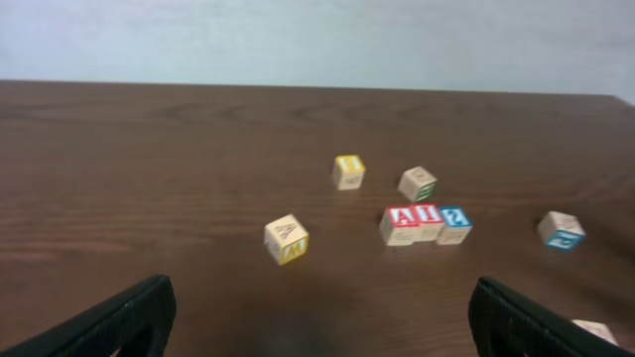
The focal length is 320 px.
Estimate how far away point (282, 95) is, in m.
0.576
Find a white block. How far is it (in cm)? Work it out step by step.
Location: (418, 181)
Opposite edges: (403, 173), (429, 194)
Apparent span = √((429 − 403)² + (194 − 173)²) = 33 px
True span ≈ 4.3 cm
Distance = focal length × true span ÷ apparent span = 320 × 4.3 ÷ 33 = 41.7 cm
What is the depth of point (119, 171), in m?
0.375
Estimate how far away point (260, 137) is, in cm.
46.8
